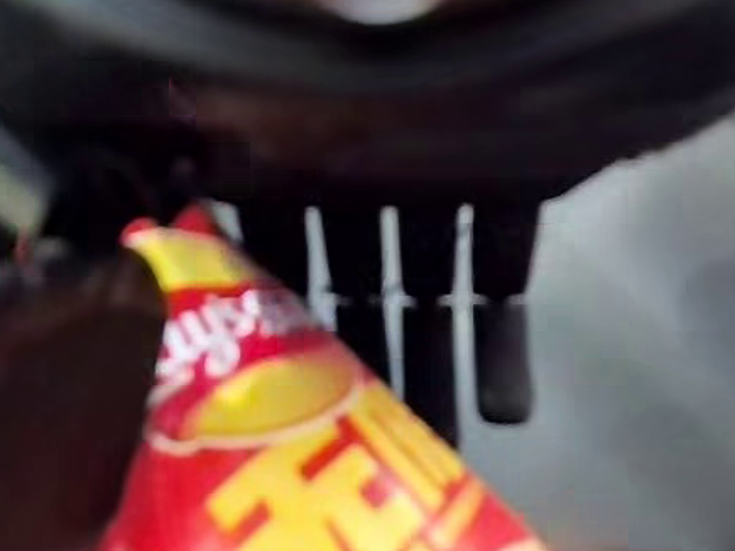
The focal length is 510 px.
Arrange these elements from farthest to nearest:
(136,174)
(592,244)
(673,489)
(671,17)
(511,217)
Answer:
(592,244) > (673,489) > (511,217) > (136,174) > (671,17)

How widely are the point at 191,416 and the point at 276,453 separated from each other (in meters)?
0.014

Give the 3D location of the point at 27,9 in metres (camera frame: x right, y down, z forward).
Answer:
(-0.031, -0.024, 0.052)

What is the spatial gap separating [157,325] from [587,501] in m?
0.244

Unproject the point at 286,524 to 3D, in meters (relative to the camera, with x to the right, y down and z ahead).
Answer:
(-0.011, 0.035, 0.070)

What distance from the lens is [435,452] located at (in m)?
0.082

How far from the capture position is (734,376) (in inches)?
9.62

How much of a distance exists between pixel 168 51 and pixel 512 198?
48mm

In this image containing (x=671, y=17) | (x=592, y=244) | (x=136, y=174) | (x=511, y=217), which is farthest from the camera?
(x=592, y=244)

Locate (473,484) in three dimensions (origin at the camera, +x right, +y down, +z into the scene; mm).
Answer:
(18, 35, 81)

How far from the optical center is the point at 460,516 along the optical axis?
7.3cm

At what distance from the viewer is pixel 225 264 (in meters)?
0.088

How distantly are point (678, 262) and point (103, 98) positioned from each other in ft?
0.990

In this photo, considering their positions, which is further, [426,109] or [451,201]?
[451,201]

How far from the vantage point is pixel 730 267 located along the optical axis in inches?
10.64

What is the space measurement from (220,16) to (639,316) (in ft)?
0.919

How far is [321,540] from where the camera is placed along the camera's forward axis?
69 mm

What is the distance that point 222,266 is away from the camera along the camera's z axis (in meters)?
0.088

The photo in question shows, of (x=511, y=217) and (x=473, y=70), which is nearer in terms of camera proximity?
(x=473, y=70)

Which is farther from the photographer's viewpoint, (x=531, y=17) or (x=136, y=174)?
(x=136, y=174)

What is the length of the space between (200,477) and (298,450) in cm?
1.4

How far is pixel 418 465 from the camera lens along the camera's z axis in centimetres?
7.7

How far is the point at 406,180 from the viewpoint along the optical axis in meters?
0.068
